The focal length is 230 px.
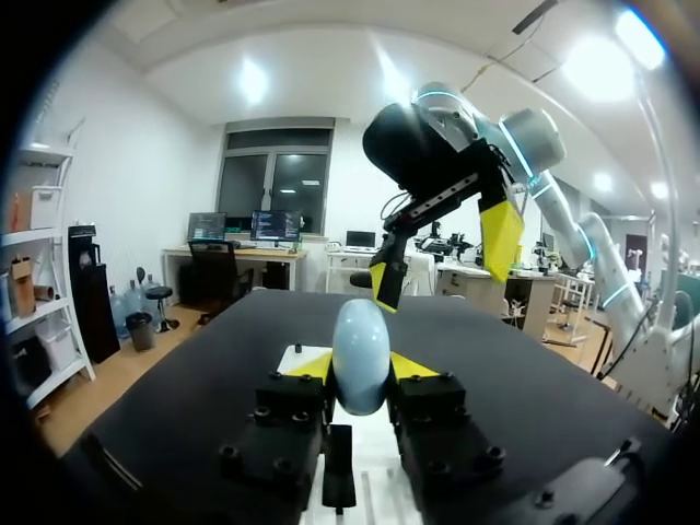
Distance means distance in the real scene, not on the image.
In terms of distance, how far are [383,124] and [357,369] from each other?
17.5 centimetres

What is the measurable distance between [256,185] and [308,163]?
0.771 metres

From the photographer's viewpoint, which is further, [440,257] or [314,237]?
[314,237]

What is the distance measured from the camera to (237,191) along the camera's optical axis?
107.44 inches

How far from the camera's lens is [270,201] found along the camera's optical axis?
2.780m

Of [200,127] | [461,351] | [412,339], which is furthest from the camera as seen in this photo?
[200,127]

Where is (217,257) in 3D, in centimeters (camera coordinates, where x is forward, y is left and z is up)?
(153.9, 111.1, 7.6)

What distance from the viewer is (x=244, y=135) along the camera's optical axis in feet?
8.563

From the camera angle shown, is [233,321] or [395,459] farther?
[233,321]

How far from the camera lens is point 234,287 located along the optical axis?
160.4 cm

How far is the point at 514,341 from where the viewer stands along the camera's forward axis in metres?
0.373

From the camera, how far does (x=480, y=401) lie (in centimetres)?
21.2

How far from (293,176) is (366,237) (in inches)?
50.74

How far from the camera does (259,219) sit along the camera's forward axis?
7.476 ft

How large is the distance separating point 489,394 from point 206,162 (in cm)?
351.2

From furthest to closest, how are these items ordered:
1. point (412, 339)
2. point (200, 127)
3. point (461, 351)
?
1. point (200, 127)
2. point (412, 339)
3. point (461, 351)

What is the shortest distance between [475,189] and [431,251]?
1704mm

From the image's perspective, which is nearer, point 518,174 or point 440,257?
point 518,174

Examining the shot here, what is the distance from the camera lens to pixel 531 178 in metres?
0.247

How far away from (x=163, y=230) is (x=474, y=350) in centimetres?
282.6

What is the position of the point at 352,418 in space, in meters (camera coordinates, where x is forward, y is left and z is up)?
(0.189, 0.007, -0.147)

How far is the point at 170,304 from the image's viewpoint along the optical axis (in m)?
1.939

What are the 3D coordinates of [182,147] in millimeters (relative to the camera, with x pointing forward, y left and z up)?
(1843, 2129, 1437)
